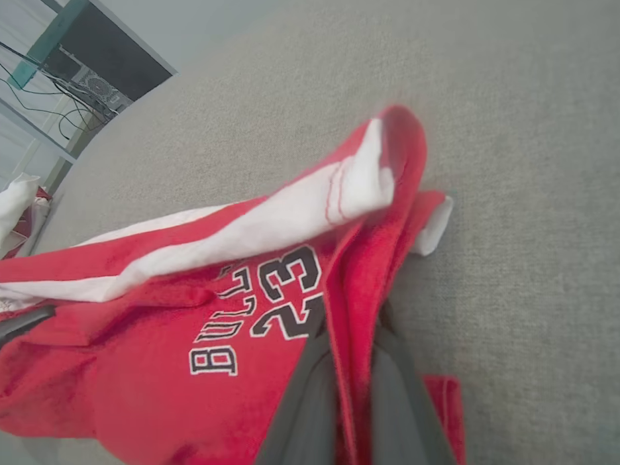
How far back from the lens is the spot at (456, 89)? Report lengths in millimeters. approx. 142 millimeters
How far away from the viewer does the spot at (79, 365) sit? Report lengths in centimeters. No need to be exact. approx. 19 centimeters
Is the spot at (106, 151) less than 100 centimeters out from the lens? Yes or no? yes
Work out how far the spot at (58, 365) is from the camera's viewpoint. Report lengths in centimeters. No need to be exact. approx. 19 centimeters
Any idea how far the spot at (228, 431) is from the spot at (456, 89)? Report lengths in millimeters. approx. 165 millimeters
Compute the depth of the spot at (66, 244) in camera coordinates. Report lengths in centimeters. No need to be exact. approx. 37 centimeters
